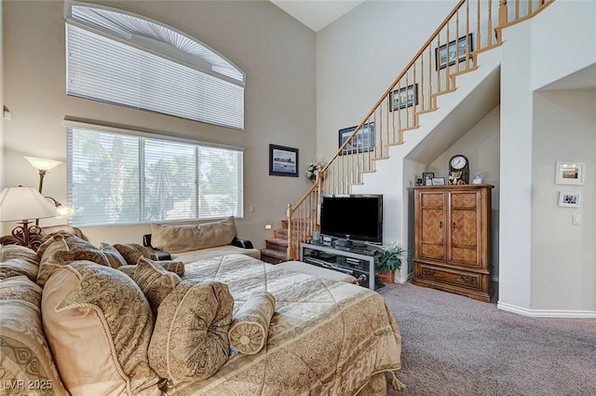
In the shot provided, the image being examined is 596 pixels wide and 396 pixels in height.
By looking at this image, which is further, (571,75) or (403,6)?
(403,6)

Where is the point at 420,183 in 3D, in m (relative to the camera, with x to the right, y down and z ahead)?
(1.97, -0.24, 4.16)

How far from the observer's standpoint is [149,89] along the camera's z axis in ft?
13.0

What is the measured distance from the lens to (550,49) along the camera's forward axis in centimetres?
259

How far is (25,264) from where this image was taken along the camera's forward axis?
1405 millimetres

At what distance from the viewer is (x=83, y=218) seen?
3404 millimetres

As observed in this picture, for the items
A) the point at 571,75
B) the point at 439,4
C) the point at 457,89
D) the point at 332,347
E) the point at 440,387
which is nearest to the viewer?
the point at 332,347

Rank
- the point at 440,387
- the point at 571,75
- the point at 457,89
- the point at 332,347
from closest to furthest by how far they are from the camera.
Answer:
the point at 332,347
the point at 440,387
the point at 571,75
the point at 457,89

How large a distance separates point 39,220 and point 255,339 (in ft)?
11.8

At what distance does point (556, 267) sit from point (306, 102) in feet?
17.4

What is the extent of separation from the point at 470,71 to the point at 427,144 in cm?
104

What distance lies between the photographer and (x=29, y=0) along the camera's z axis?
3.08 meters

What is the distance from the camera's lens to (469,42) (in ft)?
13.2

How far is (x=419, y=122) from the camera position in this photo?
12.3 ft

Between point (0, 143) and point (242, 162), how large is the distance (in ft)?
10.2

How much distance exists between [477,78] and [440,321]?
9.55ft

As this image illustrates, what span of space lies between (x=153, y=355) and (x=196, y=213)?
12.3 ft

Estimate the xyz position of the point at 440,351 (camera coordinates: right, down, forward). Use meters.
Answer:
(1.20, 1.29, 2.16)

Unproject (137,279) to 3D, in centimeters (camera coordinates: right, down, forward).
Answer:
(-76, 38, 122)

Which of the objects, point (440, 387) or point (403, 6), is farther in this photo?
point (403, 6)

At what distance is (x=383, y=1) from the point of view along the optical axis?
520cm

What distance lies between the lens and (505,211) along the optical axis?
9.73 ft

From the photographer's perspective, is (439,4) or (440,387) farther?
(439,4)
